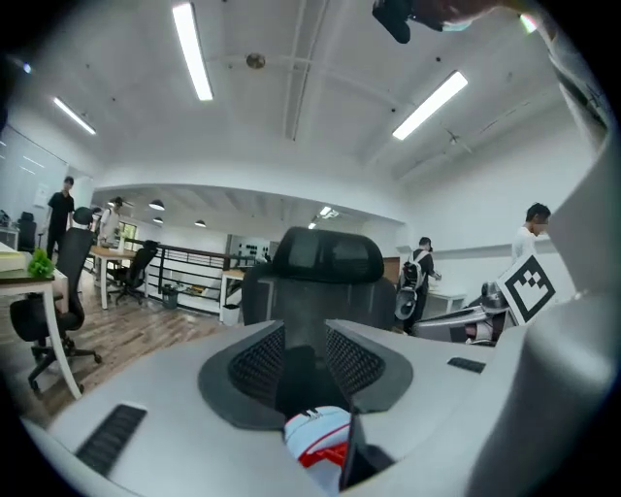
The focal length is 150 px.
depth from camera for the surface at (194,308)
(a) 12 feet
(b) 4 feet
(c) 21 feet
(d) 7 feet
Answer: (d) 7 feet
depth from camera for the surface at (432,273)
(a) 6 feet
(b) 4 feet
Answer: (a) 6 feet
depth from camera for the surface at (396,264)
(a) 11 feet
(b) 21 feet
(c) 5 feet
(d) 41 feet
Answer: (a) 11 feet
depth from camera for the surface at (244,154)
(a) 5 feet
(b) 13 feet
(c) 21 feet
(d) 8 feet
Answer: (d) 8 feet
depth from camera for the surface at (263,143)
(a) 17 feet
(b) 8 feet
Answer: (b) 8 feet
Is the surface at (348,316) at less than 0.58 feet from the camera?
(a) Yes
(b) No
Answer: (b) No
